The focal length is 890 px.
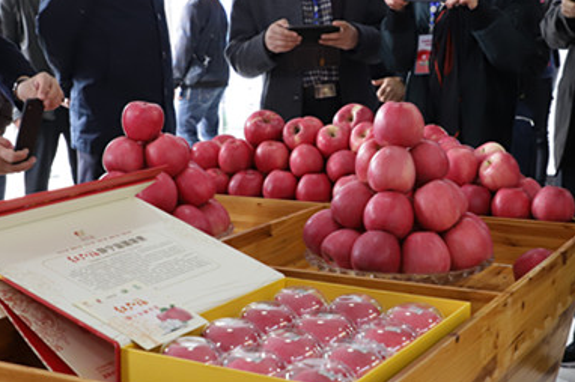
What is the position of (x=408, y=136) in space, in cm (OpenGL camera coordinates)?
(24, 11, -177)

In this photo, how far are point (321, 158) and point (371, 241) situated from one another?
0.71 m

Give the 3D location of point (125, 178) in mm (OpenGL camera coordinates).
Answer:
(-275, 22, -1515)

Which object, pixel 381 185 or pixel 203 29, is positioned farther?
pixel 203 29

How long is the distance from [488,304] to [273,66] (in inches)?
79.0

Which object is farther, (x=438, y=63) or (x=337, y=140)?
(x=438, y=63)

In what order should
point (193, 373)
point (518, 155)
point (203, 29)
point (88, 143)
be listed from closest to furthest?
point (193, 373)
point (88, 143)
point (518, 155)
point (203, 29)

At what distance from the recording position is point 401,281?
5.26 ft

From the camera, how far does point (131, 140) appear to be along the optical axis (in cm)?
202

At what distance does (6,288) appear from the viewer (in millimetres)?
1167

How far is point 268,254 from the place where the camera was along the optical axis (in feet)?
6.33

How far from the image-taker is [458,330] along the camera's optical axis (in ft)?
4.21

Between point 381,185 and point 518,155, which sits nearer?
point 381,185

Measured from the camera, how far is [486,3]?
3.20 meters

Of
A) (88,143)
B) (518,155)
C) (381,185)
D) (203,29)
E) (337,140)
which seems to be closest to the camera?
(381,185)

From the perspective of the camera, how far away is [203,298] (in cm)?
134

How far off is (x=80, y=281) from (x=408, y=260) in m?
0.70

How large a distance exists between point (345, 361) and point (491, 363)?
14.2 inches

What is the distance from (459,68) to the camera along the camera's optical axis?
10.7ft

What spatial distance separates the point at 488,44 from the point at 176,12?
20.8 ft

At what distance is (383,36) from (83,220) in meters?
2.17

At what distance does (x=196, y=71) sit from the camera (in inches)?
259

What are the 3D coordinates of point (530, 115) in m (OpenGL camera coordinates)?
(1.59, 0.50, -5.79)
